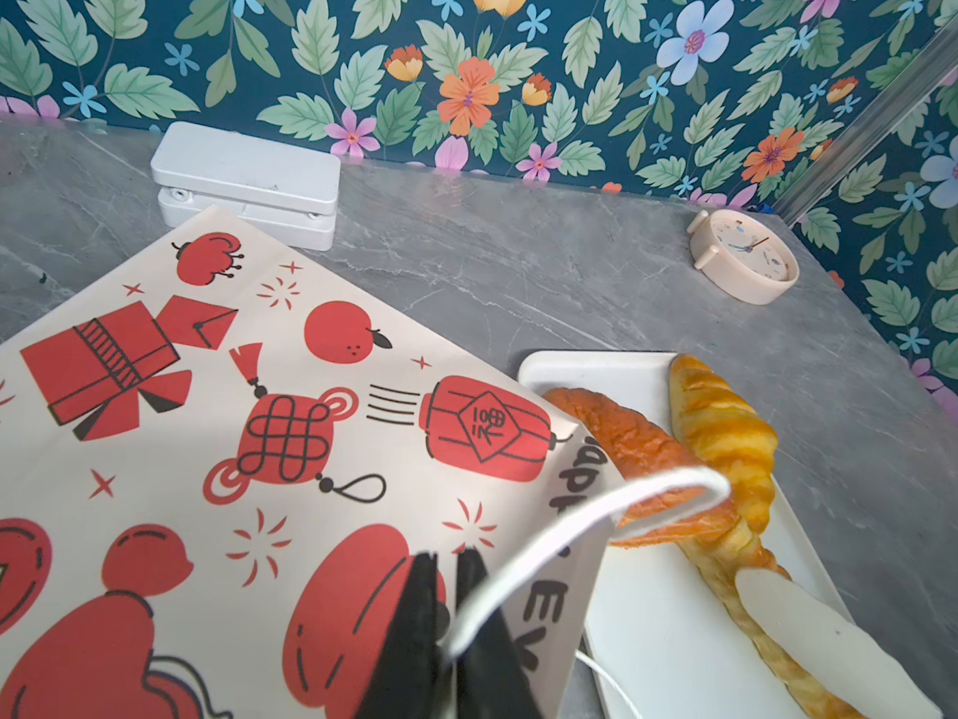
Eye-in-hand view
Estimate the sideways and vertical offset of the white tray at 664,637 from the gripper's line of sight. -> Right 14.3 cm; down 22.0 cm.
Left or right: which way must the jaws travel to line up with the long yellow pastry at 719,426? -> Right.
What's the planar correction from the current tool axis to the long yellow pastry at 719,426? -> Right 22.1 cm; down 15.1 cm.
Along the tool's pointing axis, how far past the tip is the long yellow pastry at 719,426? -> 22.8 cm.
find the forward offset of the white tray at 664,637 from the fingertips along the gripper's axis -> 11.5 cm.
